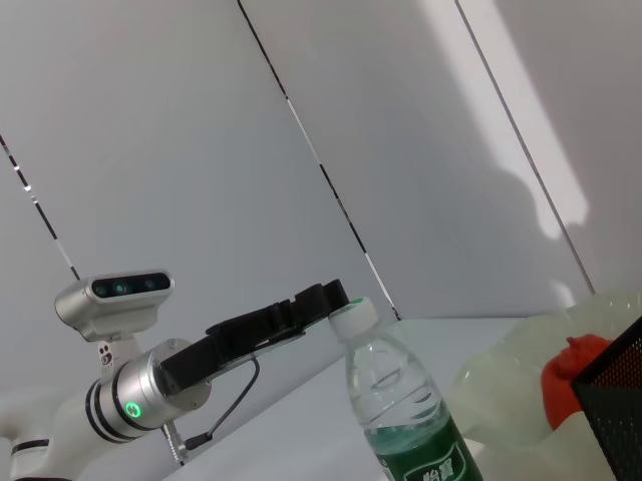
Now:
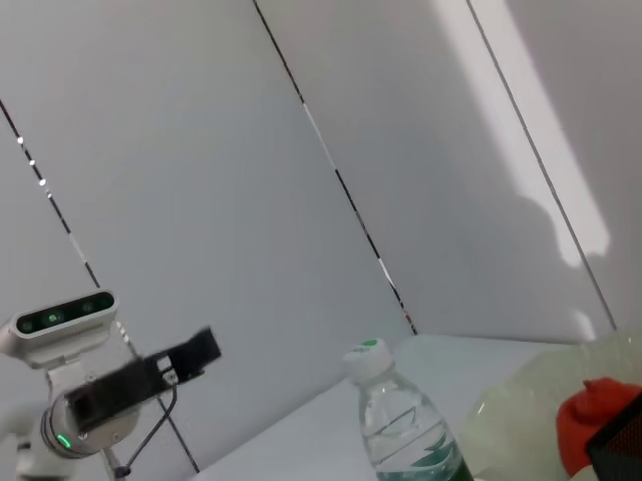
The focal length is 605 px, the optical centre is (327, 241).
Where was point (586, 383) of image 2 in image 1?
[569, 340]
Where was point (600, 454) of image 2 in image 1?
[588, 390]
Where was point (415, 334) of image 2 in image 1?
[399, 320]
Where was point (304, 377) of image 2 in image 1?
[289, 364]
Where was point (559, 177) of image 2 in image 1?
[537, 148]
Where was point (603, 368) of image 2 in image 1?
[585, 331]
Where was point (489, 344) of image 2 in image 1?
[472, 322]
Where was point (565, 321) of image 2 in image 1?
[546, 293]
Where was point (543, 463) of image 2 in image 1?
[529, 425]
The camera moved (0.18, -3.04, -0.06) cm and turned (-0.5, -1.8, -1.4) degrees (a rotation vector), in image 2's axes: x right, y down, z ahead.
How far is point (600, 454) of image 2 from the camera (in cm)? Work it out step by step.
Match in image 1: (588, 390)
Lens distortion: small
With the camera's turn undone = (588, 390) rotated by (0.5, 1.8, 1.4) degrees = (607, 393)
Disparity in y = 393 − 454 = -61 px
Pixels from centre = 393 − 241 = 152 px
Depth = (focal length × move down − pixels from centre × move ahead) / disparity = (605 × (-3.04) − 152 × (-0.06)) / (-61) = (-1839.2 − (-9.12)) / (-61) = -1830.08 / (-61) = 30.0 cm
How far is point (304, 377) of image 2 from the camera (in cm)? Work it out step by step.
Match in image 1: (289, 364)
Lens distortion: small
With the camera's turn undone = (289, 364) rotated by (0.5, 1.8, 1.4) degrees = (305, 358)
Disparity in y = 358 − 377 = -19 px
Pixels from centre = 358 − 241 = 117 px
Depth = (focal length × move down − pixels from centre × move ahead) / disparity = (605 × (-3.04) − 117 × (-0.06)) / (-19) = (-1839.2 − (-7.02)) / (-19) = -1832.18 / (-19) = 96.4 cm
